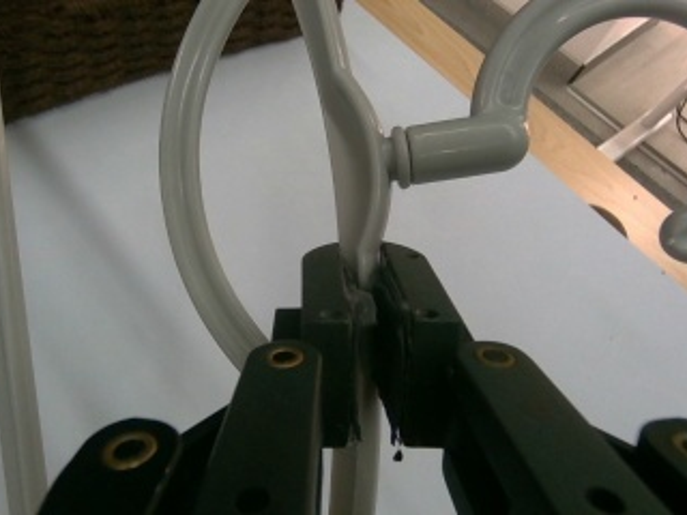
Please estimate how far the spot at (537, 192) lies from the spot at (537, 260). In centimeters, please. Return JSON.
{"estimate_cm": 7}

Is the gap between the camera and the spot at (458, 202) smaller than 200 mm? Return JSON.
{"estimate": false}

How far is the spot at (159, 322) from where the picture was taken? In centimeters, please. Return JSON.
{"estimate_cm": 25}

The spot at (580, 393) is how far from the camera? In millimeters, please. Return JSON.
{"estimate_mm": 297}

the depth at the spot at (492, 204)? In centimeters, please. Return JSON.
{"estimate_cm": 36}

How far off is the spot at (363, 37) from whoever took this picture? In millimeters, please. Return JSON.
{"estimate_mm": 420}

